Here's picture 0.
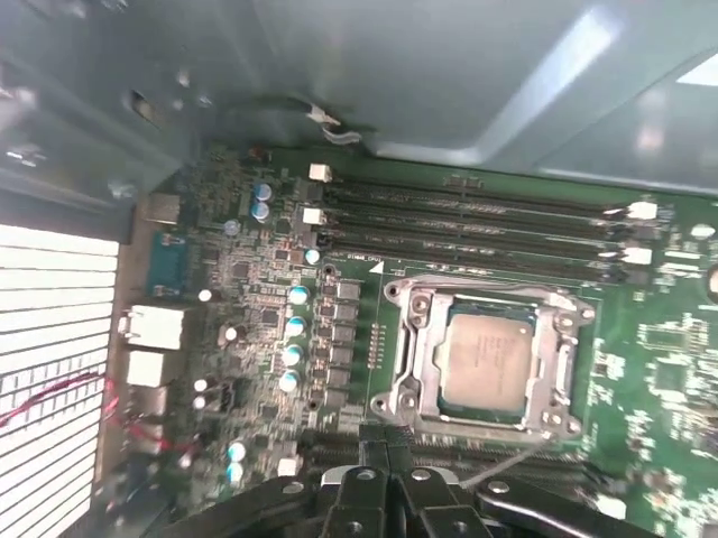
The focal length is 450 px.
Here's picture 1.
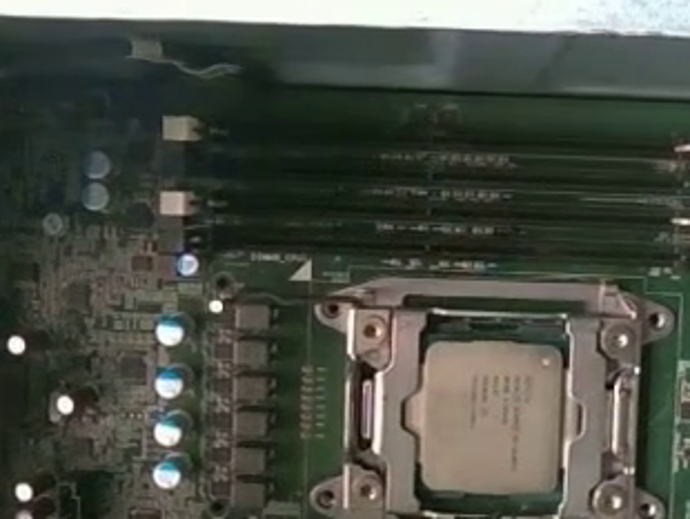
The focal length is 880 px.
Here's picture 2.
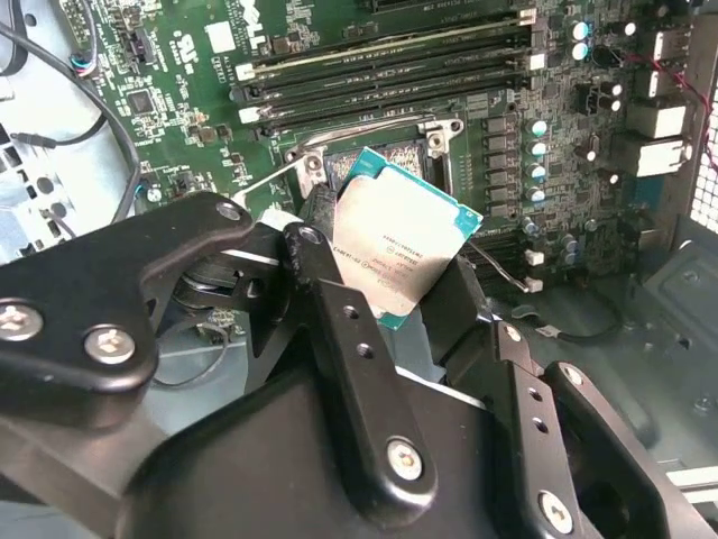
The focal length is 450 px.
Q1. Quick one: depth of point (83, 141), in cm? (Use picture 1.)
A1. 27.0

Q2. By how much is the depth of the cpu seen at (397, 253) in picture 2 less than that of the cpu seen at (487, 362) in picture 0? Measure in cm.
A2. 6.6

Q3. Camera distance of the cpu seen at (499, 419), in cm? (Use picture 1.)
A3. 25.1

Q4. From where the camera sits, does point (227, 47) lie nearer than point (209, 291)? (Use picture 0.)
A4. yes

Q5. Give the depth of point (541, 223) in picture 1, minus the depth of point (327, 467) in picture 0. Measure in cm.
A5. 4.2

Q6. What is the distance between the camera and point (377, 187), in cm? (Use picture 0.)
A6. 21.7

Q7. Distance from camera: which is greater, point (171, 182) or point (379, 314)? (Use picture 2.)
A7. point (171, 182)

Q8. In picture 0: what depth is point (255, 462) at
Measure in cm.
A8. 21.9

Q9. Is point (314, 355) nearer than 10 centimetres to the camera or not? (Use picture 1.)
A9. no

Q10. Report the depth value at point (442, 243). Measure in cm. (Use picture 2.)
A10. 14.4

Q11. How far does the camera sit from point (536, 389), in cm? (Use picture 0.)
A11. 21.1

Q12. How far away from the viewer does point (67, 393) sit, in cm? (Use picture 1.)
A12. 26.6

